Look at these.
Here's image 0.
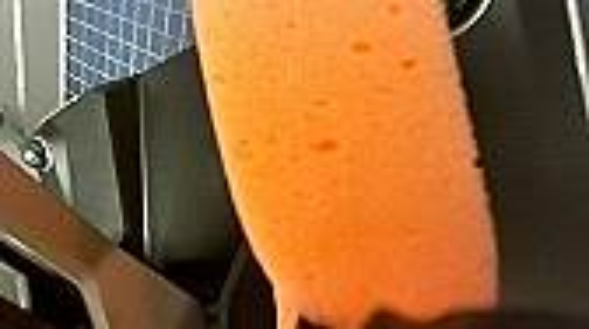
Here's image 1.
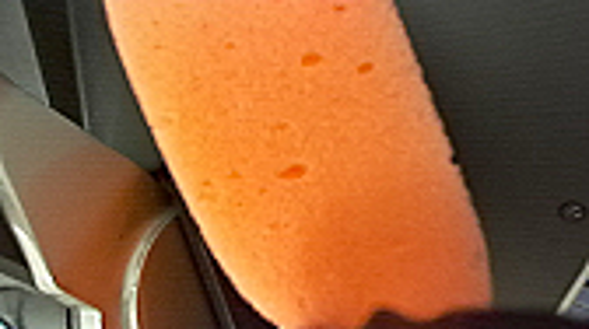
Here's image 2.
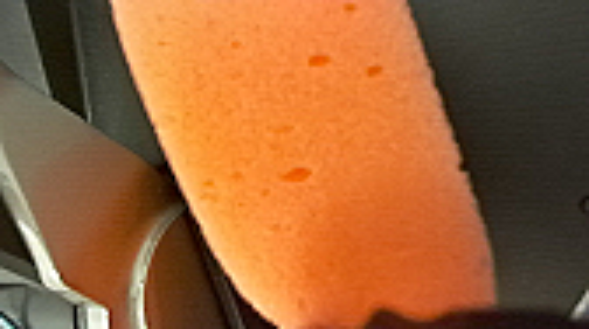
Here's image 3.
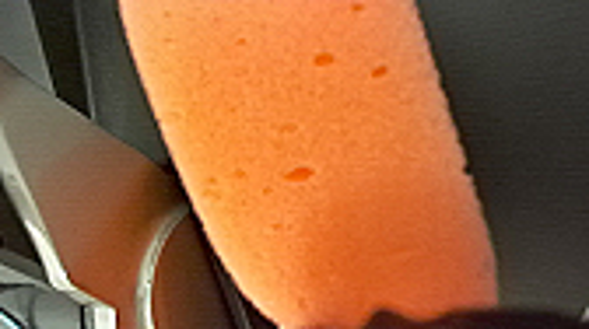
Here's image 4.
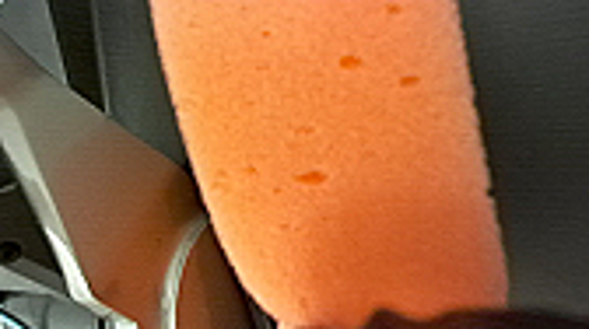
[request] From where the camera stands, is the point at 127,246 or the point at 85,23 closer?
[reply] point at 127,246
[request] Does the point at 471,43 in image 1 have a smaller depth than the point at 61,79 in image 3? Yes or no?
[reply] yes
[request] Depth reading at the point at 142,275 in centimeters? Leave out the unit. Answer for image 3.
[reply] 14.9
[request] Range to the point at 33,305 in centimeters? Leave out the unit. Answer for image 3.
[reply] 18.3
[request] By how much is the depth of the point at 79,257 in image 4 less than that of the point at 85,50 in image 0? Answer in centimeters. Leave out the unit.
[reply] 70.9
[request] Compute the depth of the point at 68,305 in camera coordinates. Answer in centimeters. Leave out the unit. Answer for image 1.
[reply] 14.9
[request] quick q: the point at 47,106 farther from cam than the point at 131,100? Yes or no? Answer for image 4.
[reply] no
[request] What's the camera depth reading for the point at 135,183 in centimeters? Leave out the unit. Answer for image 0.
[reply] 38.1
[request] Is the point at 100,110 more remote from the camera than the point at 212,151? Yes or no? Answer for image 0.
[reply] yes
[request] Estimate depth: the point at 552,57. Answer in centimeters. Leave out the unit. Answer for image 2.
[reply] 11.9
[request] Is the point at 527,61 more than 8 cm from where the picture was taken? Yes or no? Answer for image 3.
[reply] yes
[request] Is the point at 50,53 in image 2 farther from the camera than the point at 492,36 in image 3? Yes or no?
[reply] yes
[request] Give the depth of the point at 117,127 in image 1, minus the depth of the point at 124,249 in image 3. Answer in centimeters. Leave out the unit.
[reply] 15.4
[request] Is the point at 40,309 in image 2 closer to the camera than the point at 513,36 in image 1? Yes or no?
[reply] no
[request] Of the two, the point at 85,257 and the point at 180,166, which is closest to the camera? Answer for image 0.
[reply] point at 85,257
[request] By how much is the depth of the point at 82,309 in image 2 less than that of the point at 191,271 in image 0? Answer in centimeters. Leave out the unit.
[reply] 20.1
